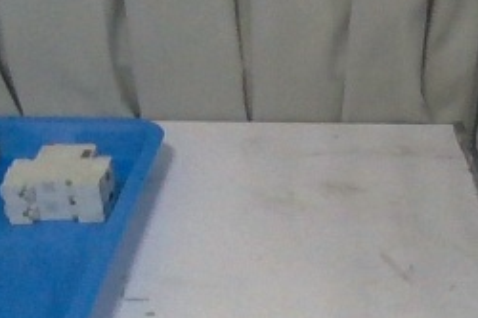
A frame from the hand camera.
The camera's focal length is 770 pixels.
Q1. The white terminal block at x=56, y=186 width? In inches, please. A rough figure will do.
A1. 3 in

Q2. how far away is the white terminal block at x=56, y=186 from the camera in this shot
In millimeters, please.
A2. 593 mm

